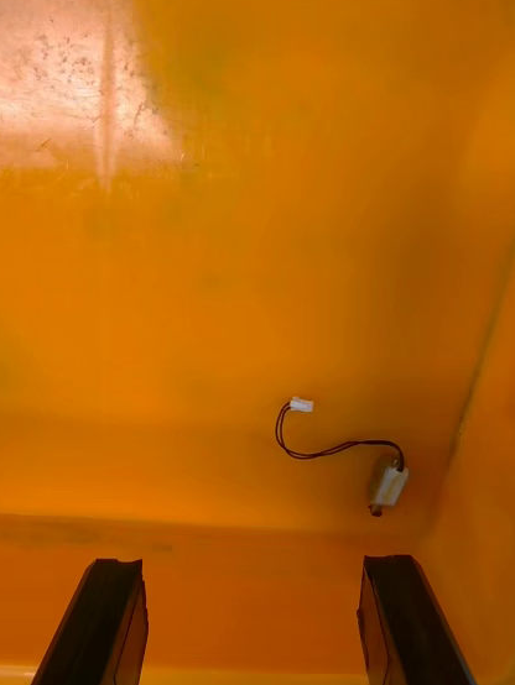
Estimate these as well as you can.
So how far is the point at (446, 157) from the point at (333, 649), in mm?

They're about 183 mm apart.

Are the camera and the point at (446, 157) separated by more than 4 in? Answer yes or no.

Yes

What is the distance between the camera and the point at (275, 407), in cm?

Roughly 20.3 cm.

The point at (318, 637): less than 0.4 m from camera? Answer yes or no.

Yes

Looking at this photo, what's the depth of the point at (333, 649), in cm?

The depth is 17.8 cm.

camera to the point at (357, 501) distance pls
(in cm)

Around 22.3 cm.

